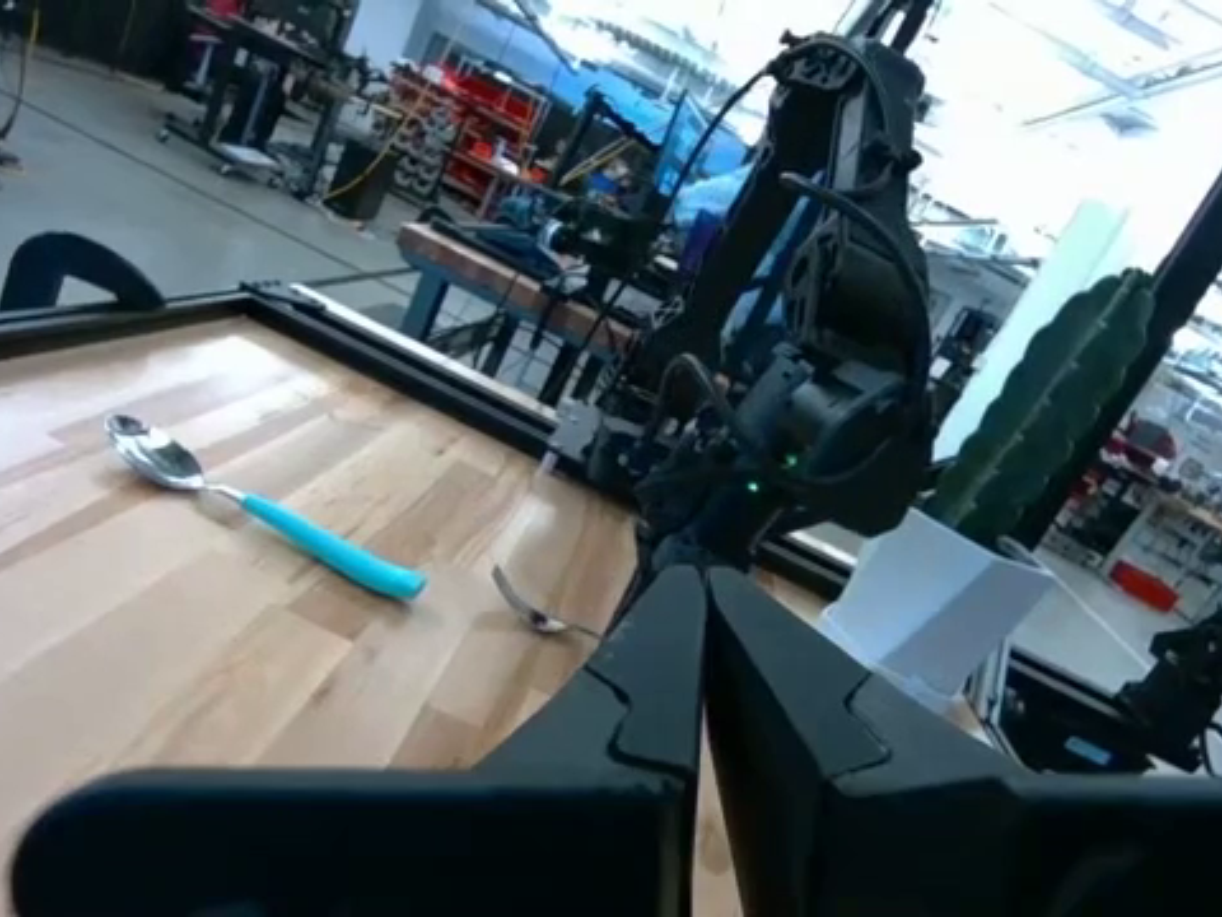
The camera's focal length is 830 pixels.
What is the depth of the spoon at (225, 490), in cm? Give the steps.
Physical span ≈ 18.8 cm
Endpoints: (108, 432), (420, 588)
Span in the image = √((420 - 108)² + (588 - 432)²) = 349 px
Depth = focal length · physical span / span in the image = 830 · 18.8 / 349 = 44.7 cm
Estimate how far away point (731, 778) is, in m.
0.085
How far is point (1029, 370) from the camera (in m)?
0.610
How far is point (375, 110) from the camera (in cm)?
444.7
